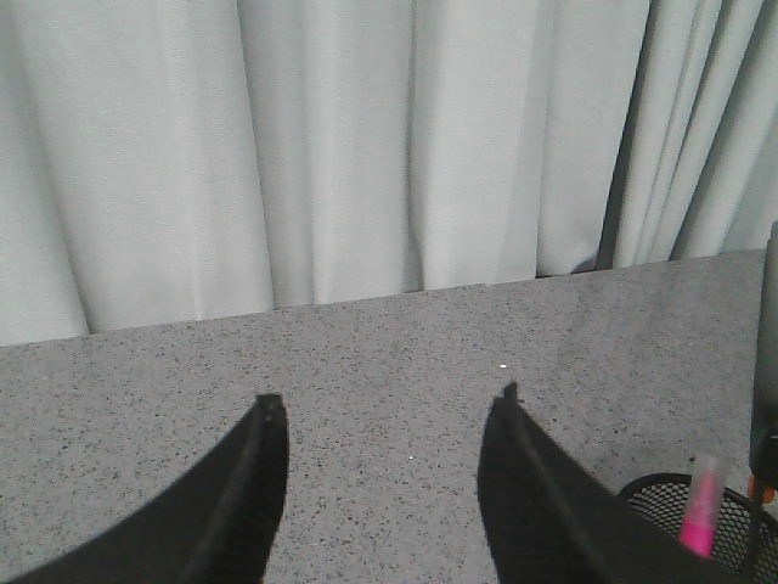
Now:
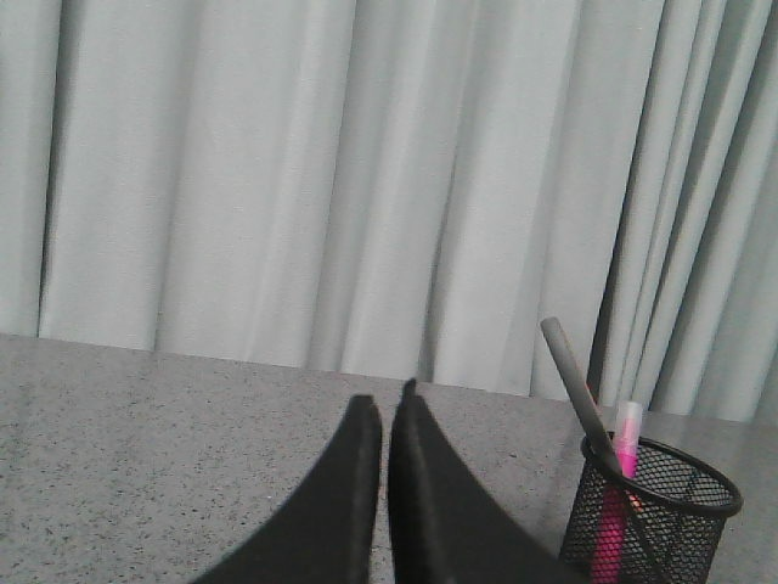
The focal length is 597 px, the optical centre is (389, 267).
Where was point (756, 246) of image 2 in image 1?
out of view
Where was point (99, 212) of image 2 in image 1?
out of view
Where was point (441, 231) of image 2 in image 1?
[408, 113]
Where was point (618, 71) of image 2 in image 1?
out of view
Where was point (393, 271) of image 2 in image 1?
[353, 183]
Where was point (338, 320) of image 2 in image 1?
[299, 247]
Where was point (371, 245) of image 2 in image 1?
[318, 158]
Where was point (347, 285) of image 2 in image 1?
[300, 206]
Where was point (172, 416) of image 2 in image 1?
[113, 456]
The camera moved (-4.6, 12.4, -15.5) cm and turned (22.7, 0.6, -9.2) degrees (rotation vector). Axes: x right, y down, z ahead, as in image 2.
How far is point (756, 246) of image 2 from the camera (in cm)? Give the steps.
Same point in image 1: out of view, so can't triangulate
Depth ≈ 81.2 cm
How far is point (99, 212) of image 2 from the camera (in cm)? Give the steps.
Same point in image 1: out of view, so can't triangulate
Depth ≈ 56.4 cm
